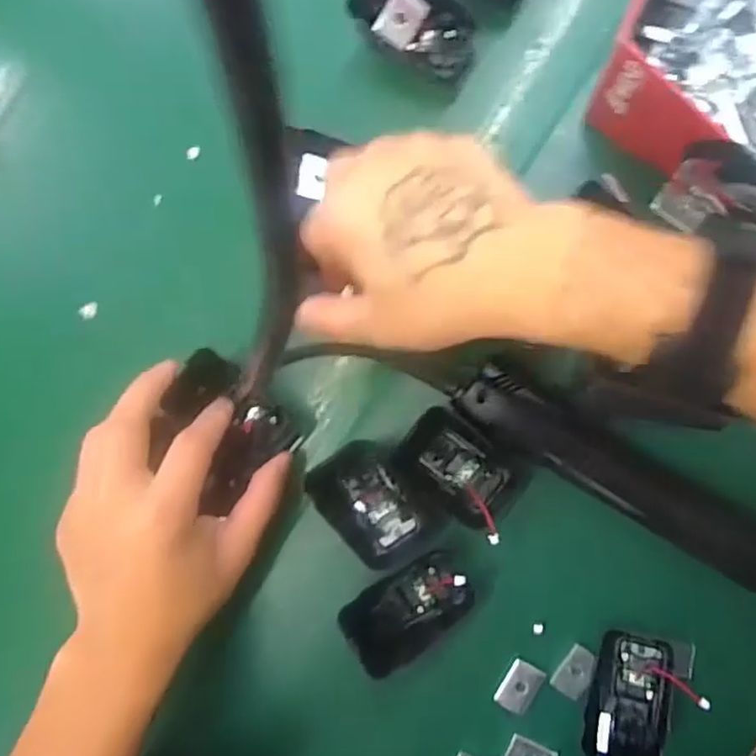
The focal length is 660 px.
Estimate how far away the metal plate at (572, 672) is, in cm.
38.1
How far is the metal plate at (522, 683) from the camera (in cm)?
38.2
